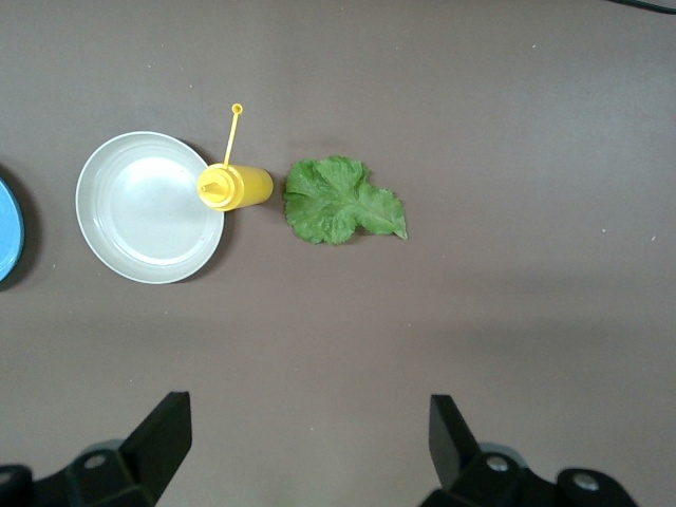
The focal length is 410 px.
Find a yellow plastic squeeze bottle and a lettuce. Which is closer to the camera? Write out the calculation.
Yellow plastic squeeze bottle: at (228, 187), depth ≈ 38.9 cm
Lettuce: at (330, 195), depth ≈ 52.2 cm
Depths: 38.9 < 52.2
Closer to the camera: yellow plastic squeeze bottle
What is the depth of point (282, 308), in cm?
56.5
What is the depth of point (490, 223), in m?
0.528
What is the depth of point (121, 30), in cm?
51.2
